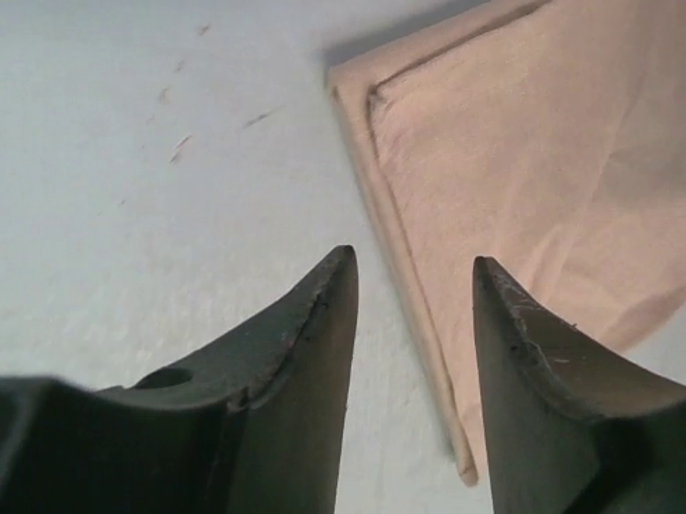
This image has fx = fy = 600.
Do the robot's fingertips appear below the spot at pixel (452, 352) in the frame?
No.
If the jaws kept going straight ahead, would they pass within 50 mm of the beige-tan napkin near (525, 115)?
no
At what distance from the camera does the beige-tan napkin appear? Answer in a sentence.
Its depth is about 305 mm.
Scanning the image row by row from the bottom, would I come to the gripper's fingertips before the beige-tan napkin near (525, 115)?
Yes.
